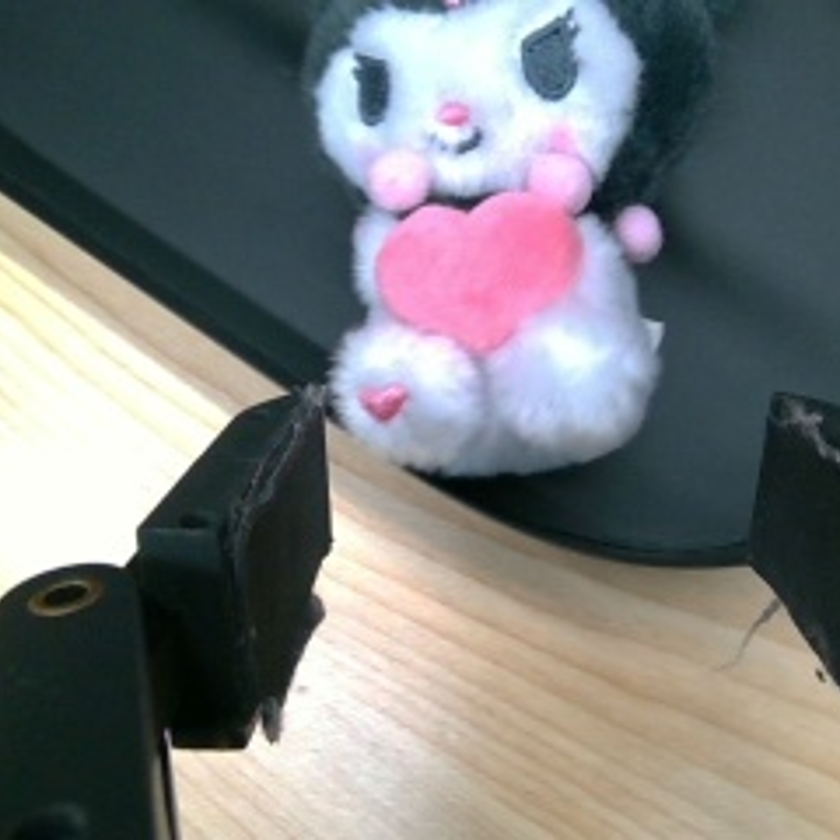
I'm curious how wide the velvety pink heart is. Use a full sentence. A gripper closing on the velvety pink heart needs an opening of about 2.9 cm.
